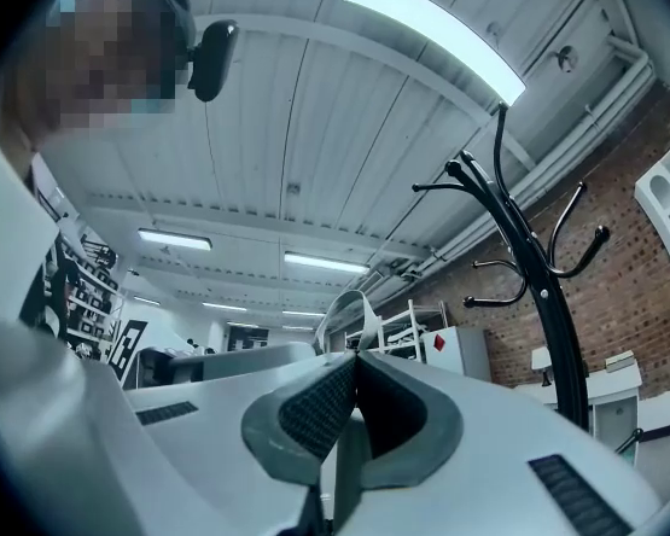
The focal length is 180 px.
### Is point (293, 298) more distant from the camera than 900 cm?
No.

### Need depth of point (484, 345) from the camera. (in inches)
~65.4 in.

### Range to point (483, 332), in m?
~1.758 m.

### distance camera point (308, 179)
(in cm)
~173.1 cm.

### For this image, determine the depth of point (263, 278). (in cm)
~394.5 cm.

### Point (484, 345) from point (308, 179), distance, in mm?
~2756 mm.

